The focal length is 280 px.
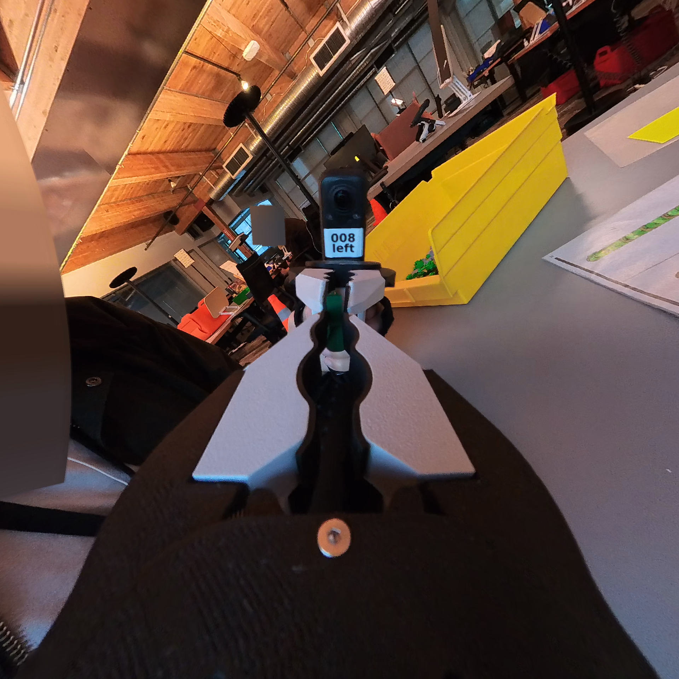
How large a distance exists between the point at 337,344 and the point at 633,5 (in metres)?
4.217

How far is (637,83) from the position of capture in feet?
7.153

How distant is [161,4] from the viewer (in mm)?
2465

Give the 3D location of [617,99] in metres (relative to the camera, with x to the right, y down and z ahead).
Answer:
(2.128, -1.838, 2.180)

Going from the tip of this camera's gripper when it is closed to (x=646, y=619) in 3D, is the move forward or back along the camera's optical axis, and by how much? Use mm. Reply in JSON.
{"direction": "back", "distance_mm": 46}

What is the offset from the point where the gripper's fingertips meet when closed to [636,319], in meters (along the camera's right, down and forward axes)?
(0.201, 0.000, 0.038)

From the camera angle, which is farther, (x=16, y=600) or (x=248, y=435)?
(x=16, y=600)

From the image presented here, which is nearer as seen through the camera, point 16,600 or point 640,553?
point 640,553

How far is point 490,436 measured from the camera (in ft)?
0.239

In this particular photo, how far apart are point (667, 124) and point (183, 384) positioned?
0.642 meters

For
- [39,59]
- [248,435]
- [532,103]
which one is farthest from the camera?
[532,103]

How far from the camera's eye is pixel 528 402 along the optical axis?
19.8 cm

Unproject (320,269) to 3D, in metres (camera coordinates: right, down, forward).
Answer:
(-0.016, -0.060, 0.246)

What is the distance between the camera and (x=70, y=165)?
3.098m

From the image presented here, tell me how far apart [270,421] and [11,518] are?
0.844 ft

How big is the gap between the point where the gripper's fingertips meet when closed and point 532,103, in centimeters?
536.9

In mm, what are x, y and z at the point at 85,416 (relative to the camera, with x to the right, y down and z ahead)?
(-223, 67, 250)

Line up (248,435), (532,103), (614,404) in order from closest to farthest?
(248,435)
(614,404)
(532,103)

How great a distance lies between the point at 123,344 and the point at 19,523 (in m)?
0.179

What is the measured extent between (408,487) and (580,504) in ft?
0.469

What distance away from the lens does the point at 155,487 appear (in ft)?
0.202

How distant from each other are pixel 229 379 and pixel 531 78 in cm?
530.4

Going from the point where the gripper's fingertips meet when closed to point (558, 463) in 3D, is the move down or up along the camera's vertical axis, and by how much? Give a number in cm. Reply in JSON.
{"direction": "down", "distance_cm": 8.4}

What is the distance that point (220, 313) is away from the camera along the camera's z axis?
301.0 centimetres

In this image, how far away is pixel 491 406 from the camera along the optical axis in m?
0.216

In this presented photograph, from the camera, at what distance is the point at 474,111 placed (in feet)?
4.160

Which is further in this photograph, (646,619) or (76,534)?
(76,534)
